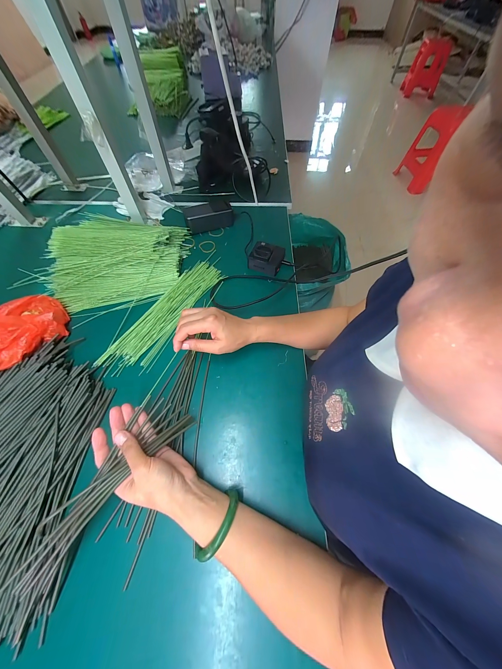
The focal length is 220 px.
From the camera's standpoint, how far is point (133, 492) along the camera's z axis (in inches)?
10.78

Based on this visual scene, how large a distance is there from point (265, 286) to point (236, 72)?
1.195 m

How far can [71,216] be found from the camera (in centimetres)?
60.9

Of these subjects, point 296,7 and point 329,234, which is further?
point 296,7

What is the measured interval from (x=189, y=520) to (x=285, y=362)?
0.281m

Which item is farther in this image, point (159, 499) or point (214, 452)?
point (214, 452)

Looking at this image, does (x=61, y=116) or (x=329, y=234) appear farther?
(x=61, y=116)

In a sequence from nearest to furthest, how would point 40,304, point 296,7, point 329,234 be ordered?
1. point 40,304
2. point 329,234
3. point 296,7

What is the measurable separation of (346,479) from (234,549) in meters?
0.160

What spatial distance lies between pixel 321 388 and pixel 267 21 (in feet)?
7.796

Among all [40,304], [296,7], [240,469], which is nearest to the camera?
[240,469]

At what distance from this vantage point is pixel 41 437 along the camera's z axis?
0.345 metres

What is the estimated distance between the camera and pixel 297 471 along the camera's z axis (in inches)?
14.08

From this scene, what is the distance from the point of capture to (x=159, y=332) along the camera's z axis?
468mm

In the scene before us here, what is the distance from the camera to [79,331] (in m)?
0.468

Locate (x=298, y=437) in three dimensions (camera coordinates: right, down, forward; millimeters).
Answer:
(81, 176, 380)

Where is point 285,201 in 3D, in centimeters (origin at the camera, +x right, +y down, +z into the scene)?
(10.8, -40.9, 68.7)

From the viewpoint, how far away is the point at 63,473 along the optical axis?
333mm

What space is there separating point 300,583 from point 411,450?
20.6 centimetres

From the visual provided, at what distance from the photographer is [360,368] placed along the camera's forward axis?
253 mm

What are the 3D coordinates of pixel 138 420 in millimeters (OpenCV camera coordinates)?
(-167, 126, 329)

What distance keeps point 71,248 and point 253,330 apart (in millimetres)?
484

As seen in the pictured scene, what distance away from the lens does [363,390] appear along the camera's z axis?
0.800ft
